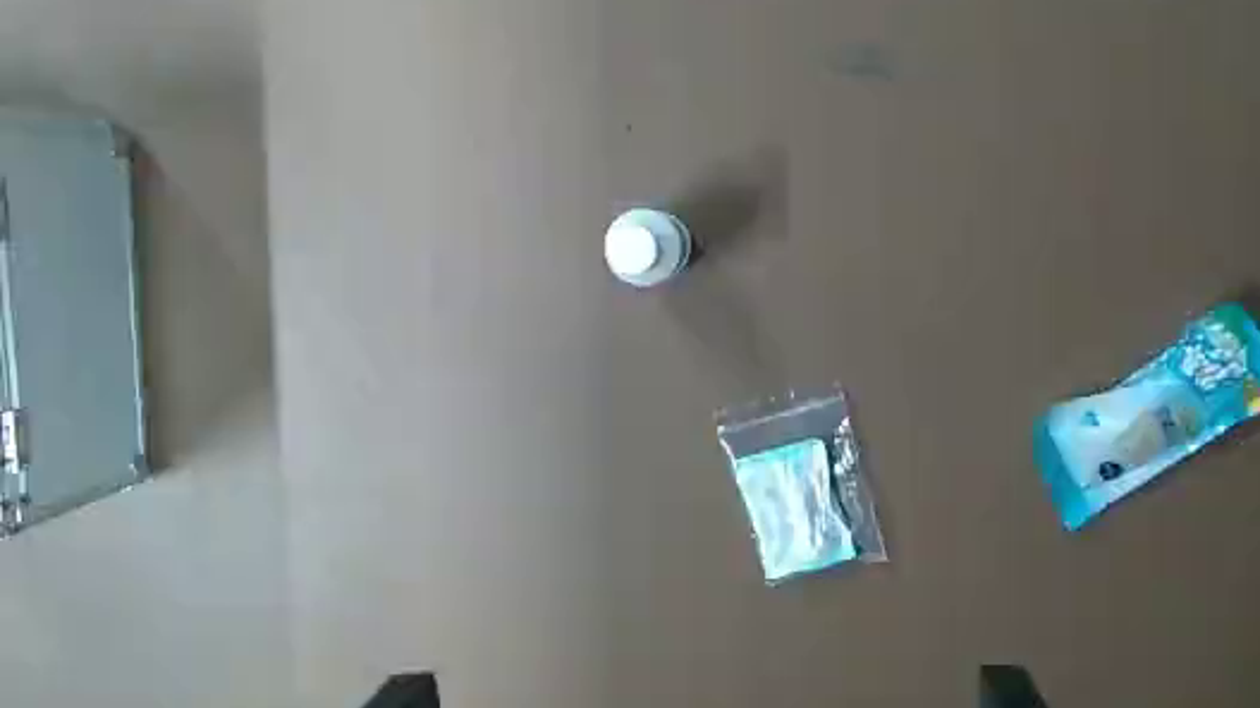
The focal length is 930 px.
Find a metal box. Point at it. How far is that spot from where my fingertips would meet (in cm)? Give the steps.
Where the fingertips would meet: at (717, 677), depth ≈ 15.6 cm
Metal box: at (72, 355), depth ≈ 57.4 cm
Forward = object depth − fingertip depth = 57.4 − 15.6 = 41.8 cm
Right of the fingertips ≈ -42.6 cm
Down from the fingertips ≈ -5.3 cm
Distance = √(forward² + right² + down²) = √(41.8² + (-42.6)² + (-5.3)²) = 59.9 cm
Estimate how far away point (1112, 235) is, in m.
0.609
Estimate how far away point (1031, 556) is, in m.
0.641
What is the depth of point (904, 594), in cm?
64.9
